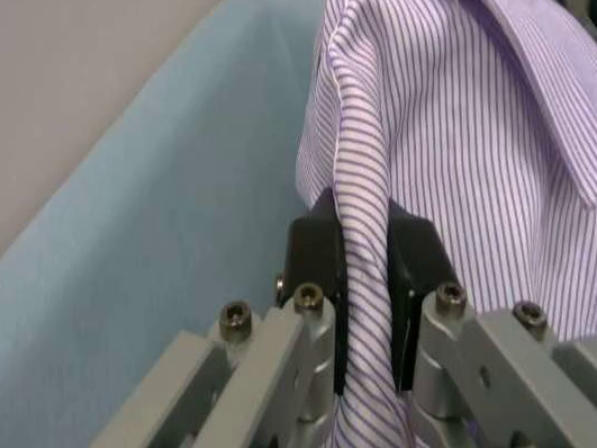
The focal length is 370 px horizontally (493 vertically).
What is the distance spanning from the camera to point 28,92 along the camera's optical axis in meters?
0.486

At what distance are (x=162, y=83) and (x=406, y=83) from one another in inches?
20.79

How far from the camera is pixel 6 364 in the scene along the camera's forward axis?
36.9 cm

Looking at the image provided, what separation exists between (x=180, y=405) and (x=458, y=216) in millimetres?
116

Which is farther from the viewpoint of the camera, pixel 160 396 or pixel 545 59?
pixel 545 59

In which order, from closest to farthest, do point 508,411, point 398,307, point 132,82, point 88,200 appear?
point 508,411 < point 398,307 < point 88,200 < point 132,82

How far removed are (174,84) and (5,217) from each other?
0.259 metres

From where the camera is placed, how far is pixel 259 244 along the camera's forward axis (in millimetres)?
709

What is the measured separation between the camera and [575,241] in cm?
13.6

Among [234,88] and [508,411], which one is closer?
[508,411]

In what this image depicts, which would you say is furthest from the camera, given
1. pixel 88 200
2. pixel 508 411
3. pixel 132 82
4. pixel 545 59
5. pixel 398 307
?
pixel 132 82

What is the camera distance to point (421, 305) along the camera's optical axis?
0.094 metres

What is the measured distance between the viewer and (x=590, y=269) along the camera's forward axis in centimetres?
13.5

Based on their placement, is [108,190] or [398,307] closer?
[398,307]

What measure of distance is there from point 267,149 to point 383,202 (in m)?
0.635

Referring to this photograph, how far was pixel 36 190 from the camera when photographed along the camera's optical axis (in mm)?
501

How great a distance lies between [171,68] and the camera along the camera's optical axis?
1.997ft

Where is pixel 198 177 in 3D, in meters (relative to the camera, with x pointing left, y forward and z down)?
(0.156, 0.578, -0.055)

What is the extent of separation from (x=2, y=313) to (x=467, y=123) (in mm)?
453

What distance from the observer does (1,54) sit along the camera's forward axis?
1.507 ft

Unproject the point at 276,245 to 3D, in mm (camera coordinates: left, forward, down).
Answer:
(46, 758, 34)

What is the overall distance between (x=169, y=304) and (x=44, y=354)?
6.18 inches

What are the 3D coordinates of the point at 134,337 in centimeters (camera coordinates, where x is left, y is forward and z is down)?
(20.9, 47.7, 10.8)
